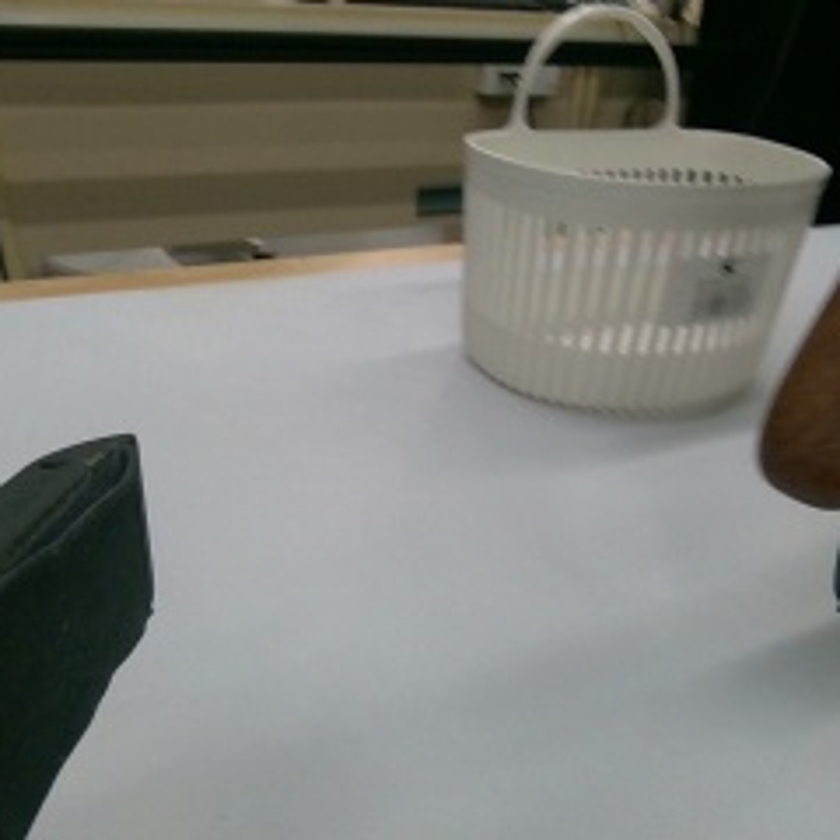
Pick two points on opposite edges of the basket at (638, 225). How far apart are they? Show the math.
Real span ≈ 14.3 cm
Edges: (466, 161), (784, 278)
Span in pixels = √((784 - 466)² + (278 - 161)²) = 339 px
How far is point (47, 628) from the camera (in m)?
0.070
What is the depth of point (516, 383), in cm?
34.3
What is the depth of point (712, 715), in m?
0.195
